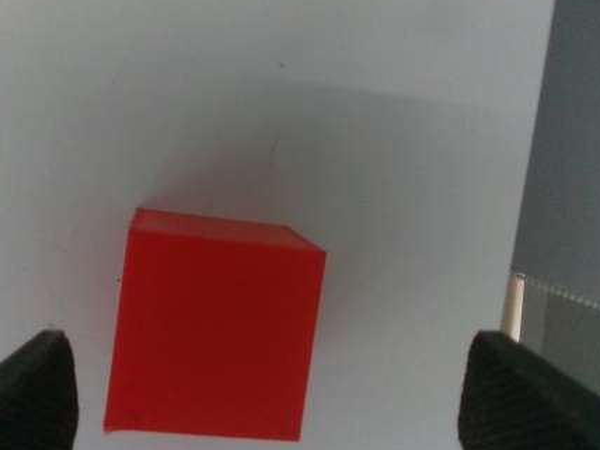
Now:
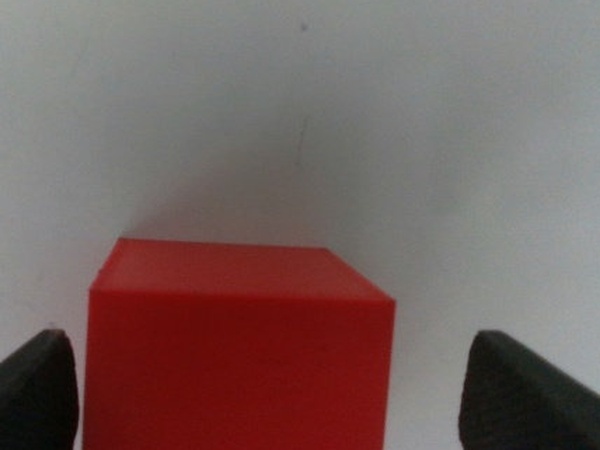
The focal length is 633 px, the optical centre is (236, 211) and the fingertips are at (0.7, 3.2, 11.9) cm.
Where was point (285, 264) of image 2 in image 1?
[256, 231]
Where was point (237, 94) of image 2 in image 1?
[230, 109]
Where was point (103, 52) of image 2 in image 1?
[135, 72]
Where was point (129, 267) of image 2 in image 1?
[151, 221]
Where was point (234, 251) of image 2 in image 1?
[221, 222]
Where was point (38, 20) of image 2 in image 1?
[90, 45]
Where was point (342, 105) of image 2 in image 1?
[305, 123]
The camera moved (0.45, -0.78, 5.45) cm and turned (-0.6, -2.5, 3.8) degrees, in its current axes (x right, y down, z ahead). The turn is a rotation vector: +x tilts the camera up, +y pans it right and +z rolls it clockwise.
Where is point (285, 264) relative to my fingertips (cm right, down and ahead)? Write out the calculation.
In image 1: (256, 231)
Lens distortion: small
Without the rotation = (256, 231) rotated by (0.6, 2.5, -3.8) degrees = (285, 222)
Disparity in y = 222 - 264 = -42 px
Pixels from centre = 222 - 211 = 11 px
Depth = (focal length × move down - pixels from centre × move ahead) / disparity = (633 × (-0.78) - 11 × 5.45) / (-42) = (-493.74 - 59.95) / (-42) = -553.69 / (-42) = 13.2 cm
Right of the camera = (x - centre x) × depth / focal length = (285 - 236) × 13.2 / 633 = 1.0 cm
Down from the camera = (y - centre y) × depth / focal length = (264 - 211) × 13.2 / 633 = 1.1 cm
From the fingertips = (right, down, depth) - fingertips = (1.0, 1.1, 13.2) - (0.7, 3.2, 11.9) = (0.3, -2.1, 1.3) cm
Is that point where the fingertips would close? no
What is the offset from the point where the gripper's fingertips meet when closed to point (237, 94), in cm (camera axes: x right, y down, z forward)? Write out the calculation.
In image 1: (230, 109)
Lens distortion: small
Without the rotation = (230, 109) rotated by (0.6, 2.5, -3.8) degrees = (251, 102)
Disparity in x = 251 - 237 = 14 px
Pixels from centre = 251 - 236 = 15 px
Depth = (focal length × move right - pixels from centre × move ahead) / disparity = (633 × 0.45 - 15 × 5.45) / 14 = (284.85 - 81.75) / 14 = 203.1 / 14 = 14.5 cm
Right of the camera = (x - centre x) × depth / focal length = (237 - 236) × 14.5 / 633 = 0.0 cm
Down from the camera = (y - centre y) × depth / focal length = (94 - 211) × 14.5 / 633 = -2.7 cm
From the fingertips = (right, down, depth) - fingertips = (0.0, -2.7, 14.5) - (0.7, 3.2, 11.9) = (-0.7, -5.9, 2.6) cm
Is that point where the fingertips would close? no
